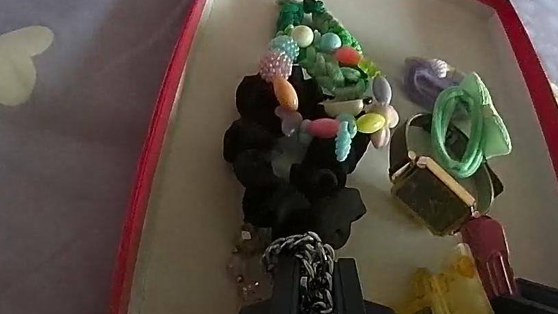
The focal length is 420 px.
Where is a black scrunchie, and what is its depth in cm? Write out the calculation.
Position in the image: (316, 199)
Opposite edges: (224, 133), (365, 210)
Size in the image = sqrt((365 - 224)**2 + (210 - 133)**2) = 161 px
Actual size ~ 5.6 cm
Depth = focal length * actual size / size in the image = 420 * 5.6 / 161 = 14.6 cm
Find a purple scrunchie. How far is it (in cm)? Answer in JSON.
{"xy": [426, 76], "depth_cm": 21.5}
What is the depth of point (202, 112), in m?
0.163
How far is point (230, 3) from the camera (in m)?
0.203
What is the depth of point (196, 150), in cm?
15.3
